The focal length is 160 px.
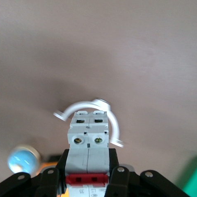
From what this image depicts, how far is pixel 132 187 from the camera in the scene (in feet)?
0.34

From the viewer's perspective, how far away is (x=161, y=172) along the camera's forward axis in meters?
0.37

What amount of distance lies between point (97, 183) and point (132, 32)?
10.35 inches

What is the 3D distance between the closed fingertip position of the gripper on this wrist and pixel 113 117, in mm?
172

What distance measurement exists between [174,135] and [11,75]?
1.210 feet

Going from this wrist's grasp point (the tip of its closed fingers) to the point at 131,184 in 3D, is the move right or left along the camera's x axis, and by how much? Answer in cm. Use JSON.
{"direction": "right", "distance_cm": 3.1}

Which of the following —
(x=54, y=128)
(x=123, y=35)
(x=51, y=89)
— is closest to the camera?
(x=123, y=35)

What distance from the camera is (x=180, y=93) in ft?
1.04

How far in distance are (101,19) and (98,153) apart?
246mm

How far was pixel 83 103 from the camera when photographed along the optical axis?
326 millimetres

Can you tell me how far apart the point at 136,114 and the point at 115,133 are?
6.0 centimetres

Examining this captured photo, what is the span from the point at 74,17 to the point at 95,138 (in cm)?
24.2

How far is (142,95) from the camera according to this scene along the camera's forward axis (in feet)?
1.06

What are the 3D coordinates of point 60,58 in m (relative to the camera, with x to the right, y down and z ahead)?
(-0.075, -0.078, 0.314)

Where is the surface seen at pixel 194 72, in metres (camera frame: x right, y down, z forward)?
(0.186, -0.051, 0.306)

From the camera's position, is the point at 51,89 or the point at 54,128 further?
the point at 54,128

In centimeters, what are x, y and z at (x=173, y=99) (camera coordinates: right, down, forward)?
(15.4, 0.2, 32.2)

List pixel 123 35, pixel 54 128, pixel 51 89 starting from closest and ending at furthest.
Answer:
pixel 123 35
pixel 51 89
pixel 54 128

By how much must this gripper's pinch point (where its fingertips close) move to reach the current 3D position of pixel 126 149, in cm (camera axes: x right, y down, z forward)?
(7.3, 5.6, 19.5)

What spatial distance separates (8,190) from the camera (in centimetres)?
9.5

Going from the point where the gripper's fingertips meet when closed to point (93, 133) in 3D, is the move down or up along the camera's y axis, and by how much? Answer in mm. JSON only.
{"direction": "up", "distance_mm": 29}

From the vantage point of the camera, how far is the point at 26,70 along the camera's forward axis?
12.73 inches

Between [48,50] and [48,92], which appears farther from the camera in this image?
[48,92]

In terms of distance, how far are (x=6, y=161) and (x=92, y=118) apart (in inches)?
13.41

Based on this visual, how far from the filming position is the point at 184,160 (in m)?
0.36

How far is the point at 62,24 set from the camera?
0.30m
